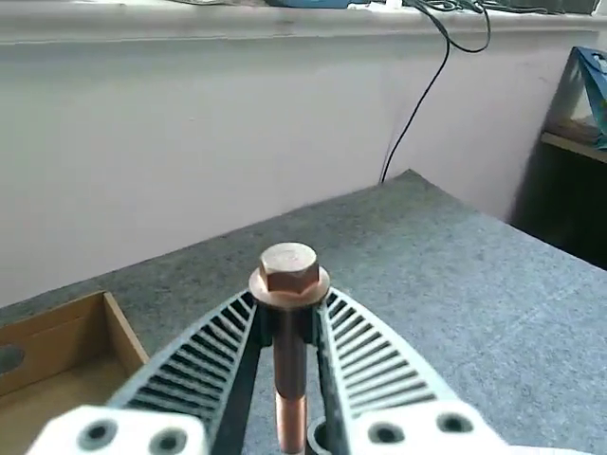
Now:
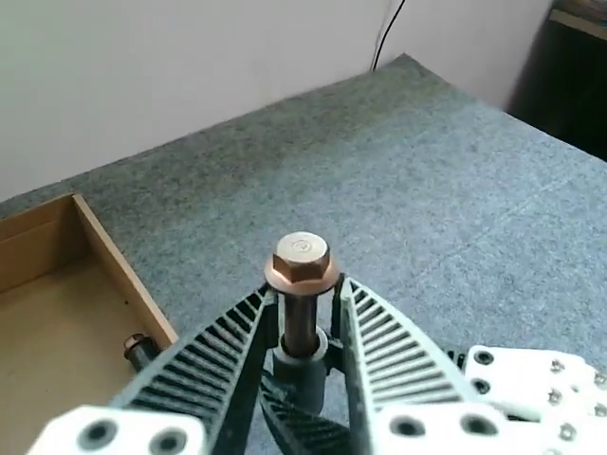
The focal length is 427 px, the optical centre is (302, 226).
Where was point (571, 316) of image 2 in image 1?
[593, 431]
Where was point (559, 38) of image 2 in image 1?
[552, 159]
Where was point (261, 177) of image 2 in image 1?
hidden
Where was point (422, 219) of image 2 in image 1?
[434, 325]
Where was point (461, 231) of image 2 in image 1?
[473, 338]
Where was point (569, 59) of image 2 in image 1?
[564, 175]
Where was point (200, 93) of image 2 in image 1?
[225, 201]
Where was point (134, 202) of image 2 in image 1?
[155, 301]
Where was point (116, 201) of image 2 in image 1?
[139, 299]
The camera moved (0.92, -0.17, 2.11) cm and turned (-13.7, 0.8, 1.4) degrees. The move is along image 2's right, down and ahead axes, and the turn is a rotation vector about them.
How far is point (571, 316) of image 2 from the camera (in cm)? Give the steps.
Same point in image 1: (593, 431)
Lens distortion: small
Corrected for the turn = (593, 431) rotated by (13.7, -0.8, -1.4) degrees = (566, 309)
Disparity in y = 309 - 316 = -7 px, too small to triangulate
Estimated depth: about 35.9 cm
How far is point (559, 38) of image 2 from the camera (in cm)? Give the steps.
Same point in image 1: (552, 159)
Lens distortion: small
Corrected for the turn = (552, 159) rotated by (13.7, -0.8, -1.4) degrees = (558, 43)
Disparity in y = 43 - 38 = 5 px, too small to triangulate
Estimated depth: about 107.7 cm
